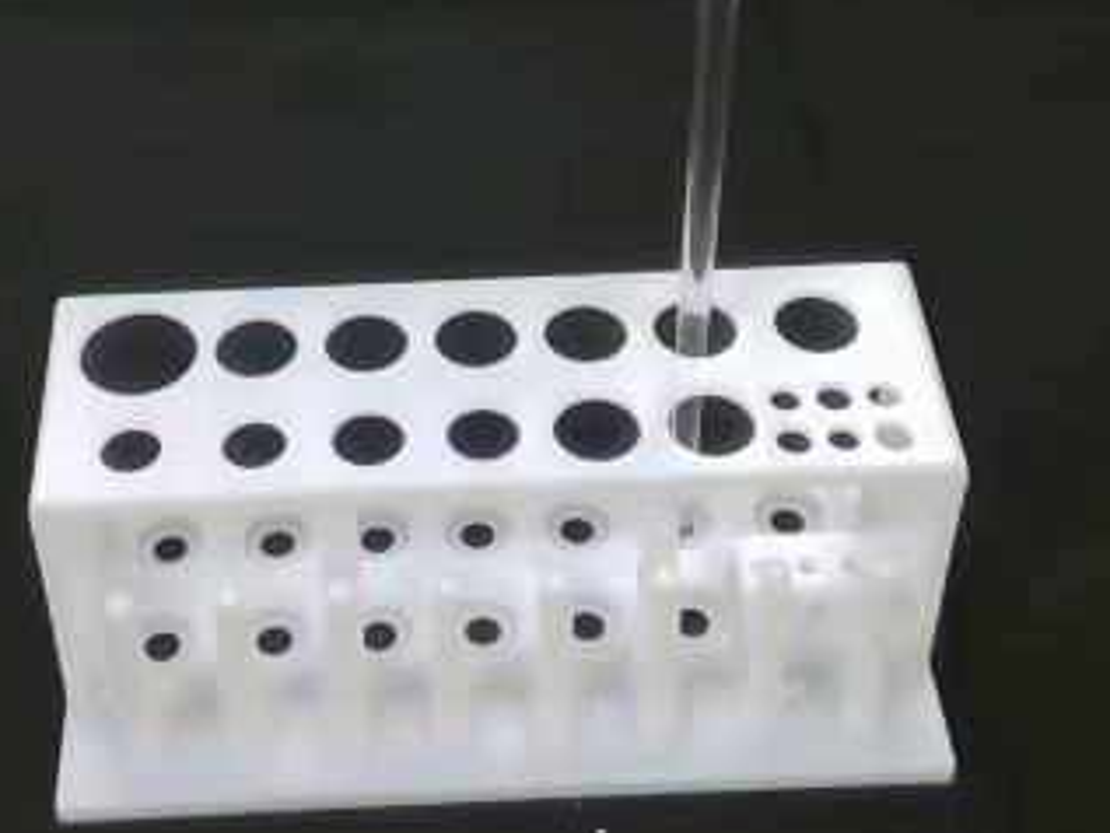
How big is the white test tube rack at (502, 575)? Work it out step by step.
Physical size ≈ 22.7 cm
Edge pixels: (38, 561), (958, 519)
Size in the image = √((958 - 38)² + (561 - 519)²) = 921 px
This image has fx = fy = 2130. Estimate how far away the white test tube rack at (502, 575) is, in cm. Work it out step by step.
Distance = focal length · physical size / size in the image = 2130 · 22.7 / 921 = 52.5 cm
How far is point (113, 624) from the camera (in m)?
0.537
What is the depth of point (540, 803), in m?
0.552
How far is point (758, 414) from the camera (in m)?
0.529
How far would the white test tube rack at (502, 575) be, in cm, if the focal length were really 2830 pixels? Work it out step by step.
Distance = focal length · physical size / size in the image = 2830 · 22.7 / 921 = 69.8 cm
